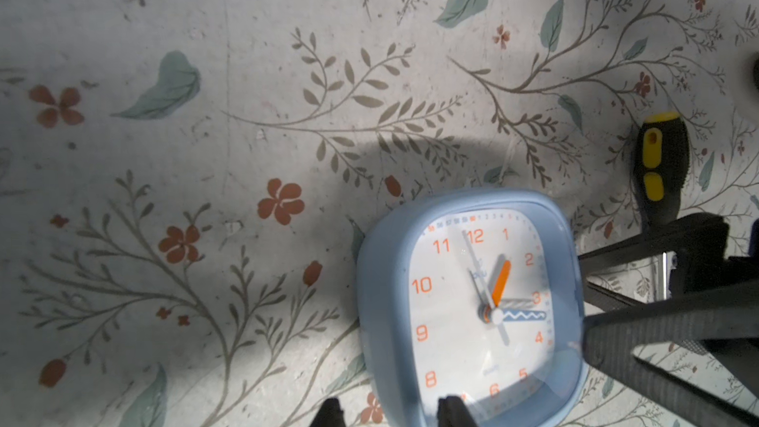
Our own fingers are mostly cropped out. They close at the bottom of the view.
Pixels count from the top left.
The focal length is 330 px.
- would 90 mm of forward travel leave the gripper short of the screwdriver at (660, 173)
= yes
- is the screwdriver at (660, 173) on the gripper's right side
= yes
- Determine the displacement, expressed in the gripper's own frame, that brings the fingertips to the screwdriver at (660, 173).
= 167 mm right; 24 mm up; 132 mm forward
